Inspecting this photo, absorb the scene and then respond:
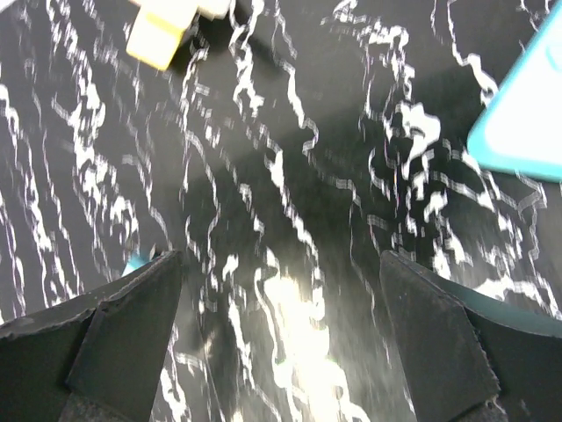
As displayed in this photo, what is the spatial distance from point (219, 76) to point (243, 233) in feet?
0.515

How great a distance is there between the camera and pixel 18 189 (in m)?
0.439

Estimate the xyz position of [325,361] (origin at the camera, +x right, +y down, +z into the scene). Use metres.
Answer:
(0.036, 0.128, 0.298)

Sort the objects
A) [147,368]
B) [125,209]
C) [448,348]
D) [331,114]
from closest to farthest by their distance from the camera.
[448,348] < [147,368] < [331,114] < [125,209]

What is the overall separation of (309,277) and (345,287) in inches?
1.28

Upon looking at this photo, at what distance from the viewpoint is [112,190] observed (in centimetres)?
38.4

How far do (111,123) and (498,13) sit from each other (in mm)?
383

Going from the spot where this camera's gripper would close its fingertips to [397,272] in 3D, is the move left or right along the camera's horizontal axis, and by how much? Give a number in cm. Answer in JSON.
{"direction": "right", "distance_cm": 4.3}

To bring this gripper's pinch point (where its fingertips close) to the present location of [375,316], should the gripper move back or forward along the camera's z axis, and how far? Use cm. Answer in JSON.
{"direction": "forward", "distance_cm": 13.5}

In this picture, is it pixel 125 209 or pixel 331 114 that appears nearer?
pixel 331 114

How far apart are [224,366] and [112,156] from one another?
0.257 m

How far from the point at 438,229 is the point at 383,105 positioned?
11.1 centimetres

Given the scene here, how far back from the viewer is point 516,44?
251 millimetres

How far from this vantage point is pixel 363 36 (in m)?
0.290

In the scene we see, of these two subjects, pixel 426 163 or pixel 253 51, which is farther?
pixel 253 51

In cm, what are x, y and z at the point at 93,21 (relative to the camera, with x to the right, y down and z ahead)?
(-22.3, -22.6, 39.7)

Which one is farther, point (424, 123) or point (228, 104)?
point (228, 104)

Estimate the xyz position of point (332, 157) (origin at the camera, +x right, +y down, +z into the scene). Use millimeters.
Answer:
(41, -49, 298)

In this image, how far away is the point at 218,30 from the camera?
33.9 cm

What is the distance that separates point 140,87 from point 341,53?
0.220m

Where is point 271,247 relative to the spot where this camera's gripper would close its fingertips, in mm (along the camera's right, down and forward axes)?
(-10, 11, 168)

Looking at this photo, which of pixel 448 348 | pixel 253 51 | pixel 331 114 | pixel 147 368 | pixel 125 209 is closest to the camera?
pixel 448 348

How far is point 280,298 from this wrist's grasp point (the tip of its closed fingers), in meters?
0.173

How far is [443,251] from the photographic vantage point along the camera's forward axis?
26.7 cm

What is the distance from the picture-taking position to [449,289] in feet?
0.320

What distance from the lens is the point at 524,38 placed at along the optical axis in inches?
9.82

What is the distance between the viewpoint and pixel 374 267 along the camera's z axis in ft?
0.935
